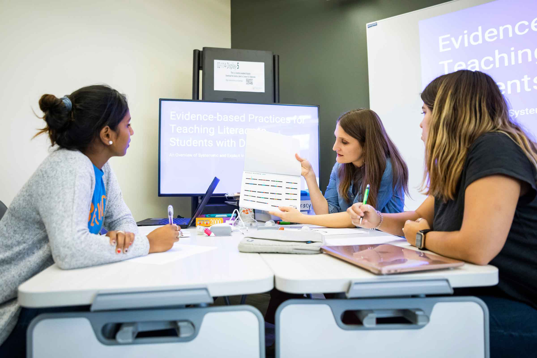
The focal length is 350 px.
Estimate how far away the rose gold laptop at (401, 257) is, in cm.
88.5
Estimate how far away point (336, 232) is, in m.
1.586
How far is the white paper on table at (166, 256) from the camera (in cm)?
105.8
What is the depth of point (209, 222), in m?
1.775
